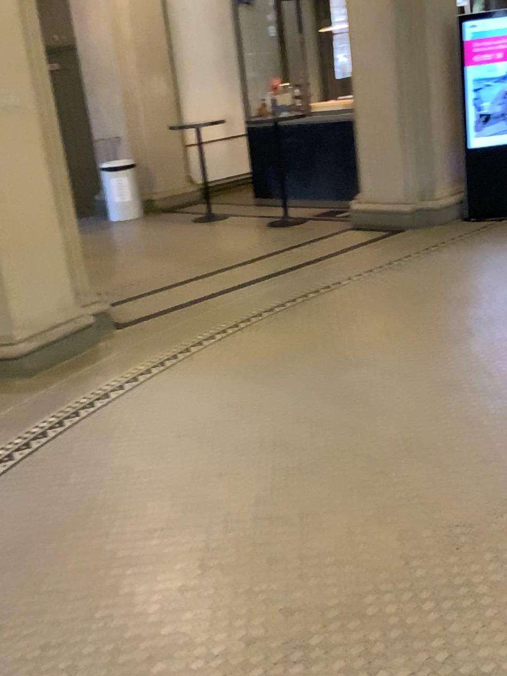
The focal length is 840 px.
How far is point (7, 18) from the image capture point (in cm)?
474

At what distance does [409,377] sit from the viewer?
4.21m

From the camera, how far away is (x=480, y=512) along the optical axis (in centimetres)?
293

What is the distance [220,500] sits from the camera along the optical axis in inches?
128

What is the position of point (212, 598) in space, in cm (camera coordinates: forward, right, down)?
(265, -13, 81)

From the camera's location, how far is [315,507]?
10.2 feet

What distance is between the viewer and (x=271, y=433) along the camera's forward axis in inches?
150

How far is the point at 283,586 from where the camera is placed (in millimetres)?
2668

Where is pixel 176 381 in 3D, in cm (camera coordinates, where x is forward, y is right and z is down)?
(456, -41, 24)

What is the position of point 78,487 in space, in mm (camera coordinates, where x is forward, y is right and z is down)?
(3505, -721, 619)

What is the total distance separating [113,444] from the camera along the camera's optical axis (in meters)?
3.89

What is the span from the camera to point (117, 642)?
2.51 m
